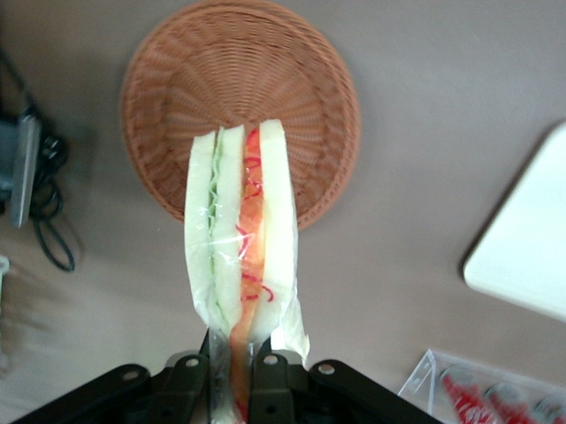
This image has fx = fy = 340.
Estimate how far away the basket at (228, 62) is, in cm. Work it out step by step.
Actual size ≈ 28.5 cm
Opposite edges: (121, 102), (359, 120)
Apparent size = √((359 - 121)² + (120 - 102)²) = 239 px
Depth = focal length · actual size / apparent size = 340 · 28.5 / 239 = 40.5 cm
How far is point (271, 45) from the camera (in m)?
0.41
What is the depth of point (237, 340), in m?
0.13
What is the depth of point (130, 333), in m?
0.63
